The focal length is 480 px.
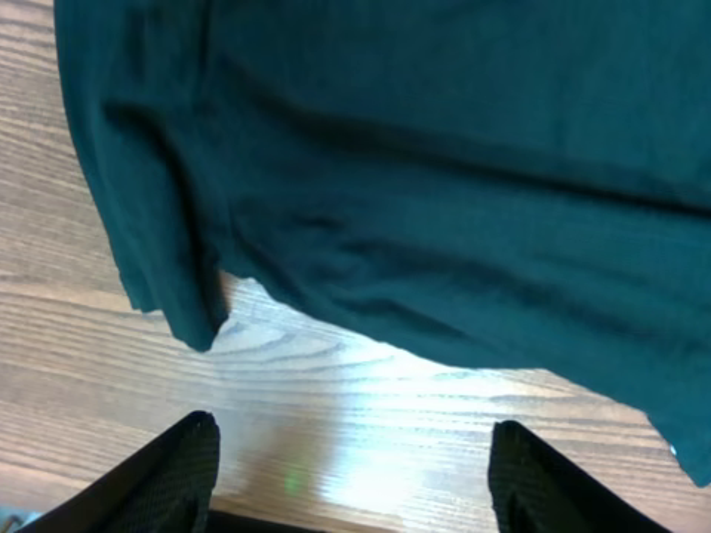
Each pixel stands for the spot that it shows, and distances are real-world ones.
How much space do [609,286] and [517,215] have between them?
2.68 inches

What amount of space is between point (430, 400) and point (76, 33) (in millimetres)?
273

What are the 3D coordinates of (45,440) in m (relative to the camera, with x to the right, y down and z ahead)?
(-0.240, 0.134, 0.369)

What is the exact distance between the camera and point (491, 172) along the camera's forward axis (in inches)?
8.94

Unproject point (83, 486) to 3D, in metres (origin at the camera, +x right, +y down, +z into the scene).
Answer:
(-0.225, 0.182, 0.396)

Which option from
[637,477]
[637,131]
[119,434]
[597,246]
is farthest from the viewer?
[119,434]

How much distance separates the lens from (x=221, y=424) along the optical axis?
0.340 meters

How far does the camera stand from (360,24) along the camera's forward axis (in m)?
0.199

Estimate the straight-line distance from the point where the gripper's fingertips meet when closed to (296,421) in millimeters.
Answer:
250

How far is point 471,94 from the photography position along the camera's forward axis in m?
0.209

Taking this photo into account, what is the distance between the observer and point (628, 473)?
1.091 feet

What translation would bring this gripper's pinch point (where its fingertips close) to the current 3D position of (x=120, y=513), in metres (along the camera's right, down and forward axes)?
(-0.029, -0.003, -0.036)

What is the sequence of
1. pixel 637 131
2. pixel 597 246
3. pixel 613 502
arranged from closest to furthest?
1. pixel 613 502
2. pixel 637 131
3. pixel 597 246

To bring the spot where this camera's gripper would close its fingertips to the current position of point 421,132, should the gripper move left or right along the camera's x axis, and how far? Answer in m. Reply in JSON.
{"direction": "right", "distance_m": 0.031}

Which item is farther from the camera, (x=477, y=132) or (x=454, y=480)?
(x=454, y=480)

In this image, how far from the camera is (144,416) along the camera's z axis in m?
0.343

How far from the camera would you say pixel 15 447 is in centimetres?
37.6

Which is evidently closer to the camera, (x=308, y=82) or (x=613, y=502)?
(x=613, y=502)

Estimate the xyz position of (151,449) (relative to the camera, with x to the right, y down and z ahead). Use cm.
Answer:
(-3.2, 2.9, 7.6)

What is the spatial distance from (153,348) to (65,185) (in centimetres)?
11.2

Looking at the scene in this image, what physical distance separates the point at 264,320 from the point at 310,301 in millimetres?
37

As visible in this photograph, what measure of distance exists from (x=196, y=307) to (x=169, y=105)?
10.8 cm

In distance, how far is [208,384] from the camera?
320 millimetres

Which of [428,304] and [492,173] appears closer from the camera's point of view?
[492,173]

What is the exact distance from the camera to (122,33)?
0.207 meters

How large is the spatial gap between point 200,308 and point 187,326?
1.3 cm

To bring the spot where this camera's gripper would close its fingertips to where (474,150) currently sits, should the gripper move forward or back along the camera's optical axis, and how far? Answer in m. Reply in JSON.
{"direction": "forward", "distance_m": 0.128}
